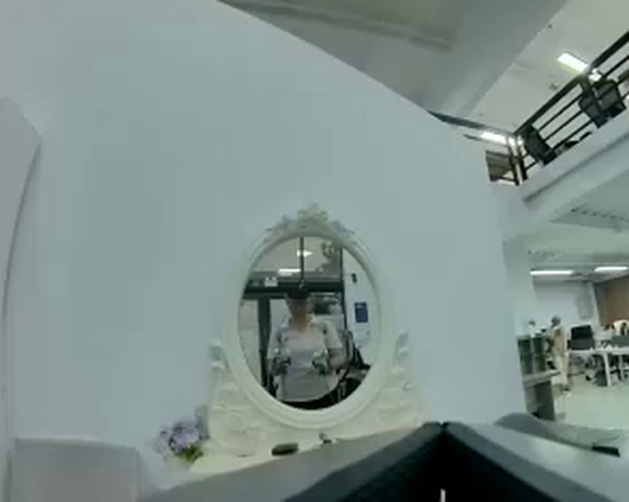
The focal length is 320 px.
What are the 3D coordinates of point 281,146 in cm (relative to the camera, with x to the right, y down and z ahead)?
(-13.8, -40.0, 127.3)

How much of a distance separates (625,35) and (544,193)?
211.3 centimetres

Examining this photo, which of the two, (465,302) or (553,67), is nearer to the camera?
(465,302)

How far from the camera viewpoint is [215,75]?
1.356m

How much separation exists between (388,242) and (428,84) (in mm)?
4004

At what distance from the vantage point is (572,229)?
3.650m

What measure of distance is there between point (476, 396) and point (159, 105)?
5.524 ft

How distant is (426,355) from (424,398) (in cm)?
15.5

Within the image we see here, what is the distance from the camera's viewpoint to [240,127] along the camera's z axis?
128.1 centimetres

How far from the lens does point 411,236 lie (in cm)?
123.1

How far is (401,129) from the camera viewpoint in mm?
1404

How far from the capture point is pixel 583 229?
359.1cm

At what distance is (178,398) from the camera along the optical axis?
97.3 centimetres

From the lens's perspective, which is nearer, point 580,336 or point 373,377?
point 373,377

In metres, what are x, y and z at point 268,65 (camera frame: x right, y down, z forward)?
(-0.246, -0.821, 1.411)

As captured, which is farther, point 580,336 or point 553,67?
point 580,336

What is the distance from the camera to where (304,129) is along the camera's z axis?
131.3 centimetres
